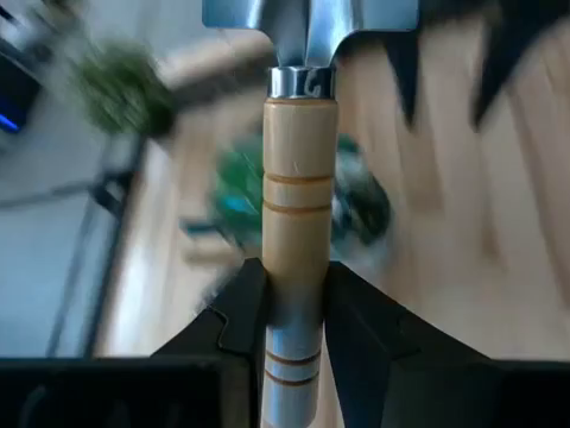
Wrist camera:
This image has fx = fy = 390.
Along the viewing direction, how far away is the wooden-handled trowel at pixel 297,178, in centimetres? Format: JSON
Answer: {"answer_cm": 8.7}
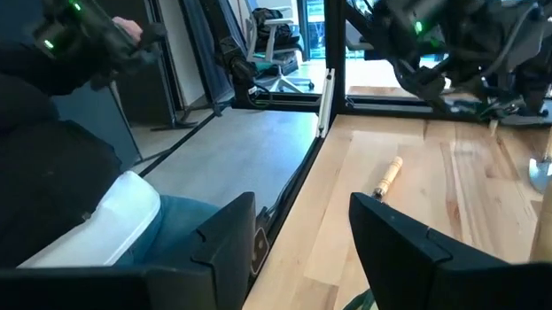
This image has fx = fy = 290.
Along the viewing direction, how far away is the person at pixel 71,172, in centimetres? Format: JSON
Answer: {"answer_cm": 47.2}
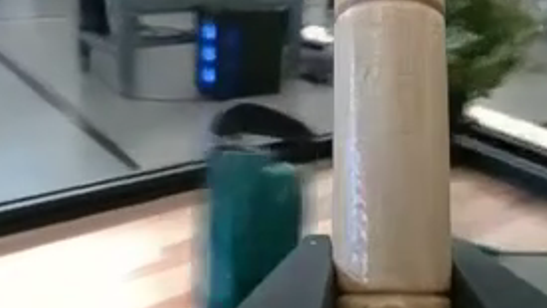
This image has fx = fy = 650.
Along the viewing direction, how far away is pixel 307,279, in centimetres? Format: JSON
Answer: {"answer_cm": 8.7}
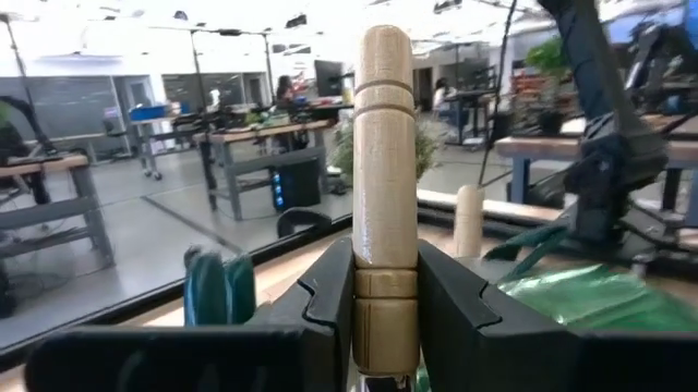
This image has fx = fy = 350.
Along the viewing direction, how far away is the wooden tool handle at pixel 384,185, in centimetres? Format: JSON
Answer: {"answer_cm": 9.0}
